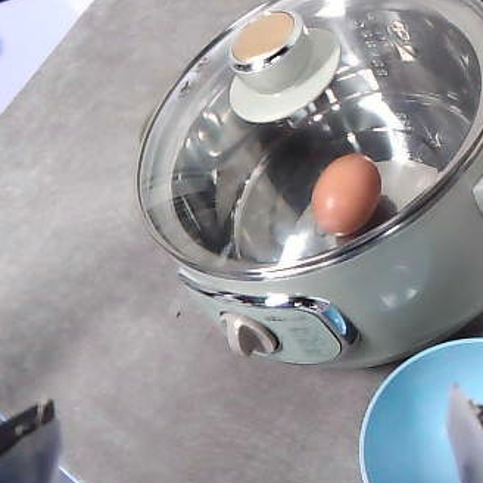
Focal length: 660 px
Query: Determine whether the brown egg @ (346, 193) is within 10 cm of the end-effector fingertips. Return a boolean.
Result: false
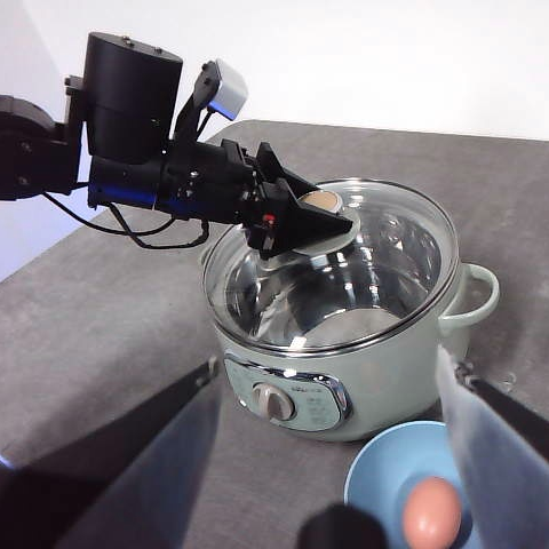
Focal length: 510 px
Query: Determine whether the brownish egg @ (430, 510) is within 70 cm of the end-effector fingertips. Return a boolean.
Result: true
